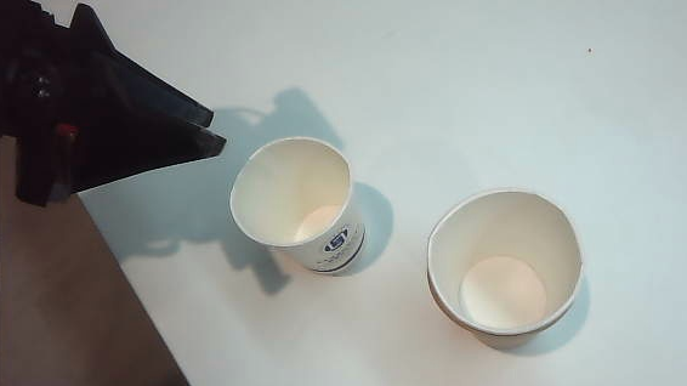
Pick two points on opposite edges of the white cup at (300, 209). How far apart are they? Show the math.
Physical size ≈ 6.9 cm
Edge pixels: (279, 250), (333, 147)
Apparent size = √((333 - 279)² + (250 - 147)²) = 116 px
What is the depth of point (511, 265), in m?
0.36
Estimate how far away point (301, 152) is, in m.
0.34
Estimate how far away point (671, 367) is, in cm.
32.5
